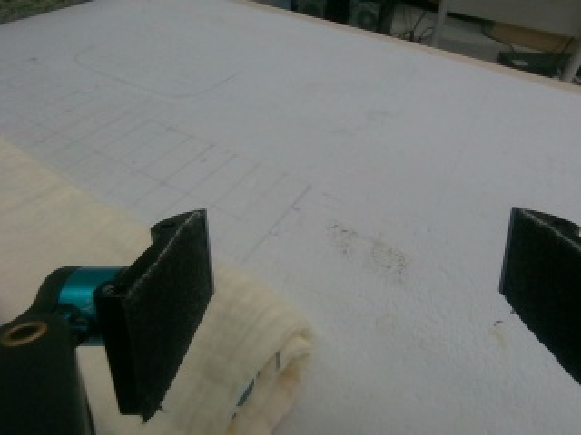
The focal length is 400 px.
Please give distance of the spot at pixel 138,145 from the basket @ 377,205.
not visible
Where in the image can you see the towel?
40,245
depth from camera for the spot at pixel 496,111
32.6 cm
